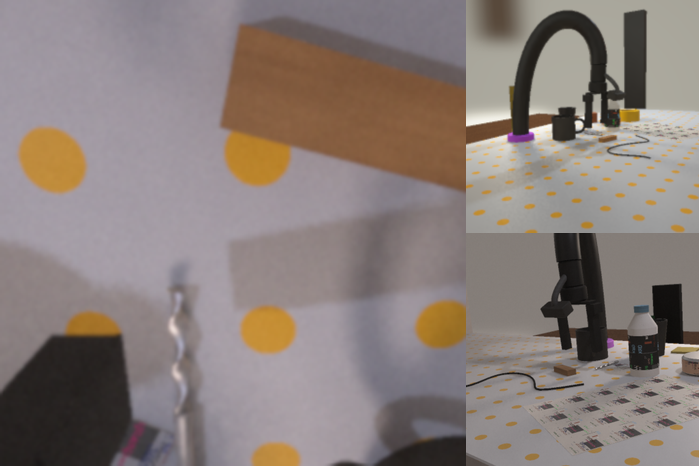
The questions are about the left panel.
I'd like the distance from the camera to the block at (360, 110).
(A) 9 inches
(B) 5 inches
B
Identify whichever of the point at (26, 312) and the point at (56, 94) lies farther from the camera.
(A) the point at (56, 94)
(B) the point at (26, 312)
B
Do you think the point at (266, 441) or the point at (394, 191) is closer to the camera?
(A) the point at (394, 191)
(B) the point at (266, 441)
A
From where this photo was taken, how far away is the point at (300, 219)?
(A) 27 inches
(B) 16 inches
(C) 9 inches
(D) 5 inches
D
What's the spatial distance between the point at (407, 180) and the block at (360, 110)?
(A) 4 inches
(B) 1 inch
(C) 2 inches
B
